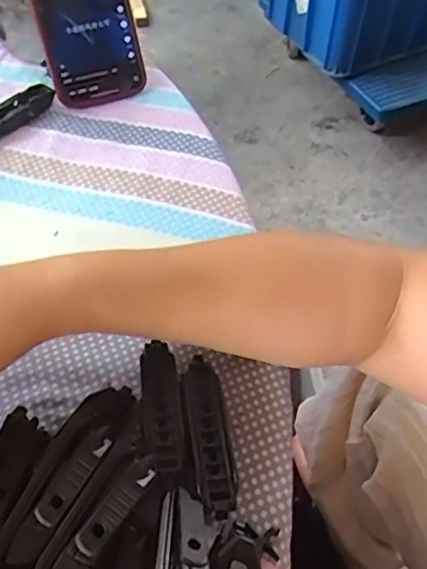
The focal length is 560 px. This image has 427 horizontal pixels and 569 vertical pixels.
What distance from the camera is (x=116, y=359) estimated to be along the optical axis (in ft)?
1.062

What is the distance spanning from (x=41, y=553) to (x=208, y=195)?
25.9cm

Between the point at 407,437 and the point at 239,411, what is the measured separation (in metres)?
0.160

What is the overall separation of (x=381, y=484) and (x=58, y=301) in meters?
0.307

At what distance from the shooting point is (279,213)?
156.4 centimetres

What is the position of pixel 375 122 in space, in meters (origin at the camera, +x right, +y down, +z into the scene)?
(0.472, -0.474, 1.662)

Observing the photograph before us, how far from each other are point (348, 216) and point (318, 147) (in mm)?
327

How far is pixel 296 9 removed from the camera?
168.0 centimetres

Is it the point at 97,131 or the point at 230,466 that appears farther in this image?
the point at 97,131

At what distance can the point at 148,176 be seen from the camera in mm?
415

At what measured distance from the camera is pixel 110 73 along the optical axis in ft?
1.528

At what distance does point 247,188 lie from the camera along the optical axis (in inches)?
63.77

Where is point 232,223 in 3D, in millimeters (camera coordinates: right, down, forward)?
(13, -42, 392)

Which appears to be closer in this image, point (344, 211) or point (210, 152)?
point (210, 152)

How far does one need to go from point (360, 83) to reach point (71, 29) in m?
1.348

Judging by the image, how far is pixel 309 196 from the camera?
1.521 meters

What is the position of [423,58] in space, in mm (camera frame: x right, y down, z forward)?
(607, -654, 1648)

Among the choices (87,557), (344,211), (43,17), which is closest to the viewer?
(87,557)

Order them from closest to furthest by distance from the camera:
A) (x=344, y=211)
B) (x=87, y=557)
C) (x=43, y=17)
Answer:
1. (x=87, y=557)
2. (x=43, y=17)
3. (x=344, y=211)

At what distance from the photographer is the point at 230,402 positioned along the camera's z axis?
31.4cm

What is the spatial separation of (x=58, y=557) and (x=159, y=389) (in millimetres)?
93

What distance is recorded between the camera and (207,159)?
1.417 ft

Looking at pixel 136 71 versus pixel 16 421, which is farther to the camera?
pixel 136 71
